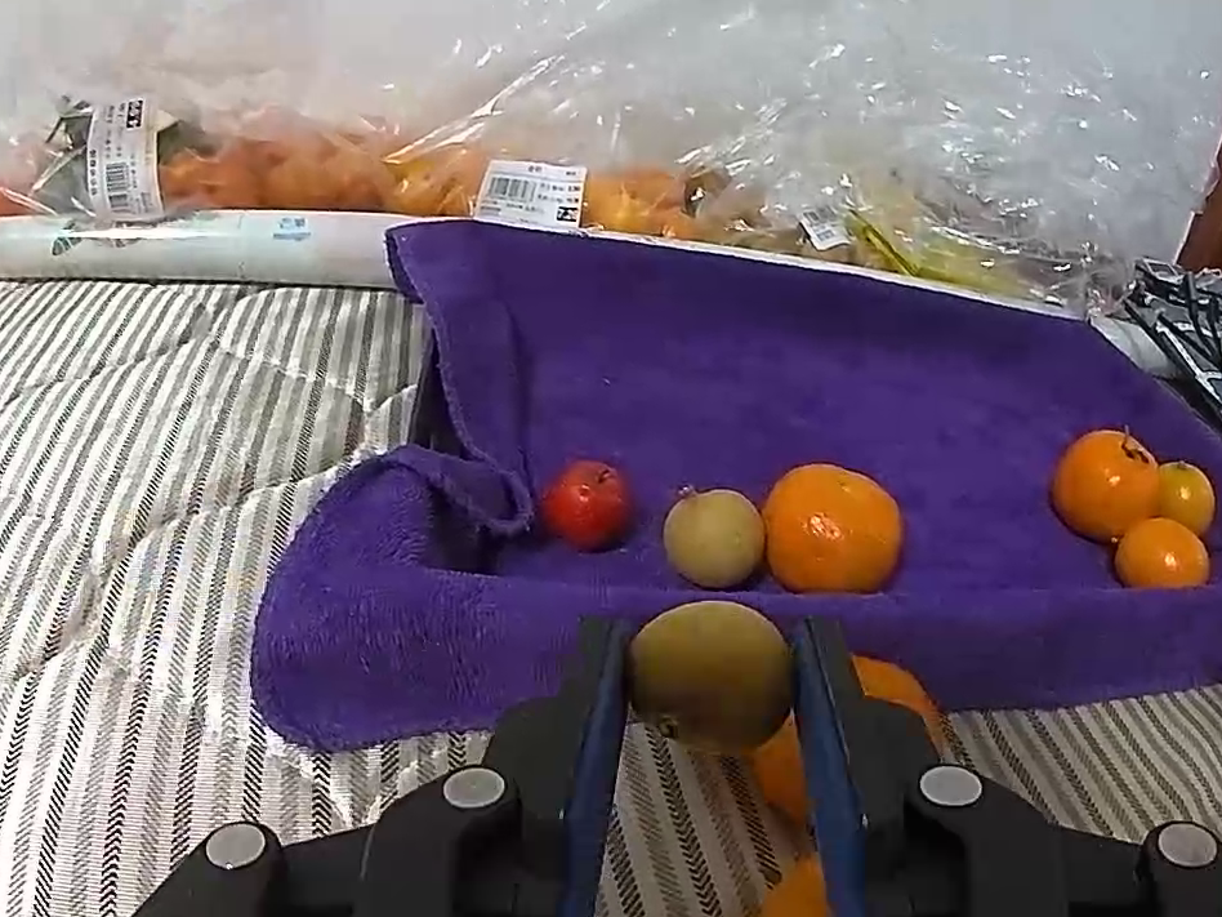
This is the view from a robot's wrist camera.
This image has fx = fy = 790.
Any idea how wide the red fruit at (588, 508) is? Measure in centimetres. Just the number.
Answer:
2.4
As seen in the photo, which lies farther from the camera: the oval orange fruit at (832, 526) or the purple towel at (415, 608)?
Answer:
oval orange fruit
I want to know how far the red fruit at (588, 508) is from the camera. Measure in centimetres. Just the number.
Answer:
21.2
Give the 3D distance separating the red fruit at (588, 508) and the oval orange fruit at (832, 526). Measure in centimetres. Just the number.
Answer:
6.6
